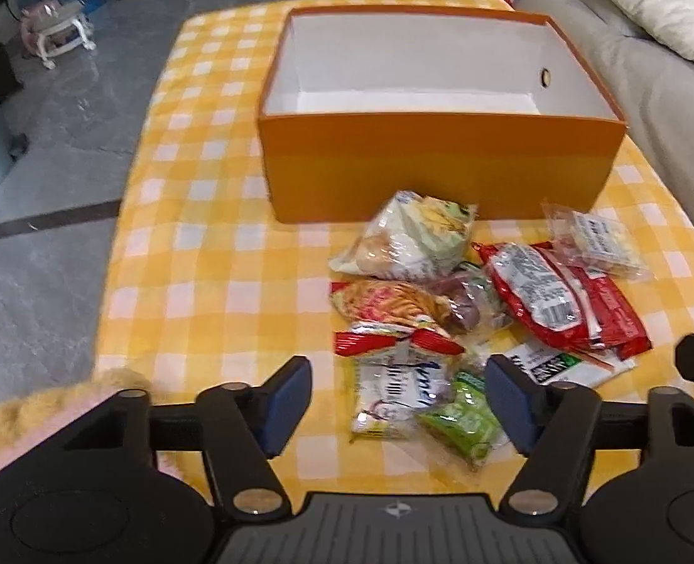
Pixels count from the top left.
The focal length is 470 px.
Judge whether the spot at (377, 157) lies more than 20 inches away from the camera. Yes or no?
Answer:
No.
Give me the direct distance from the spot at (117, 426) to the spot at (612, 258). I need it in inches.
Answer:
15 inches.
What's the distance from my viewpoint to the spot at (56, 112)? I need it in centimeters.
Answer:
129 centimeters.
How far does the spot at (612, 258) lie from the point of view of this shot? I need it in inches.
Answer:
13 inches.
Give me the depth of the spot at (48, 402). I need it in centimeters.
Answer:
24 centimeters.
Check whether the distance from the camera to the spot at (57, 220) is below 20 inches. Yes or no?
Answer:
No.
